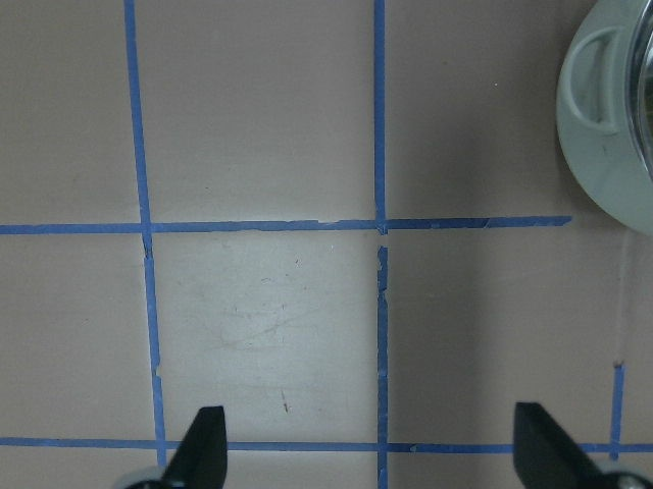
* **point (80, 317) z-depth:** 497mm
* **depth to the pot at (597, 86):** 336mm
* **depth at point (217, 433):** 136mm
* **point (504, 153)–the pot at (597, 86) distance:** 120mm
